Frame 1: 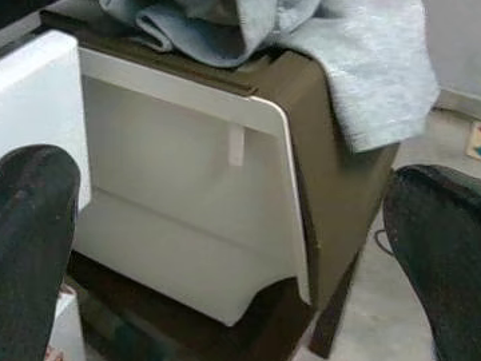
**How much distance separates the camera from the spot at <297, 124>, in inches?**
Approximately 13.7 inches.

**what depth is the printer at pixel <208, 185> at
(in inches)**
I'd estimate 16.0 inches.

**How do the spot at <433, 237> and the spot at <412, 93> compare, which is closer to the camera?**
The spot at <433, 237> is closer to the camera.

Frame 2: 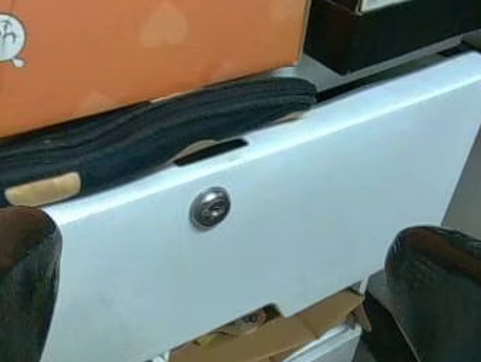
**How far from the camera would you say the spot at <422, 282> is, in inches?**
Somewhere near 3.7 inches.

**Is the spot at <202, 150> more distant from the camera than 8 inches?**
Yep.

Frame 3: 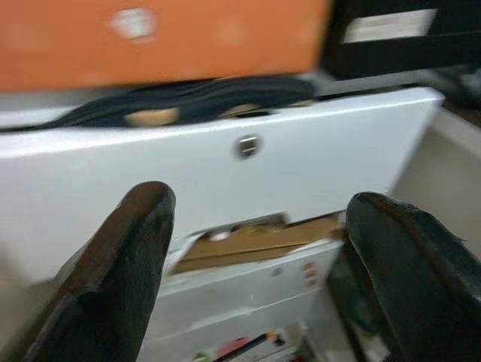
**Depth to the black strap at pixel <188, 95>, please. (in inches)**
9.1 inches.

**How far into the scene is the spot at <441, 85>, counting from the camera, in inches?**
12.5 inches from the camera.

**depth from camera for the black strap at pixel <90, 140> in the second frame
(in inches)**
About 9.2 inches from the camera.

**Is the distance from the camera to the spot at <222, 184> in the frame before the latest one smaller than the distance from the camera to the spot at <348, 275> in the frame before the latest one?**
Yep.

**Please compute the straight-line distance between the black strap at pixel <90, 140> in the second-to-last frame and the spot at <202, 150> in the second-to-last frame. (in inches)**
I'd say 2.2 inches.

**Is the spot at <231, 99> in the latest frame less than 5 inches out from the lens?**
Nope.

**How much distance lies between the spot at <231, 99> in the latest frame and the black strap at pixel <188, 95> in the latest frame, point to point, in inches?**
About 1.3 inches.

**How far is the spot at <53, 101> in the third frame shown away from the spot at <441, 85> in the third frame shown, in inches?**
My estimate is 14.4 inches.

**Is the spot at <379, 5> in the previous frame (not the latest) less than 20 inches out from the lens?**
Yep.

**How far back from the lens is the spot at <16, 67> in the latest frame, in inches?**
Its depth is about 7.6 inches.

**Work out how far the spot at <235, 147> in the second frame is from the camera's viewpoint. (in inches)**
Its depth is about 10.8 inches.

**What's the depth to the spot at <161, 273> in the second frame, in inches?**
About 11.1 inches from the camera.

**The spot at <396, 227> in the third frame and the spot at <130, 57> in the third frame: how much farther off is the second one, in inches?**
Around 5.1 inches, I think.

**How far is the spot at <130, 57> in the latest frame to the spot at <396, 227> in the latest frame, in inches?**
Estimated: 7.8 inches.

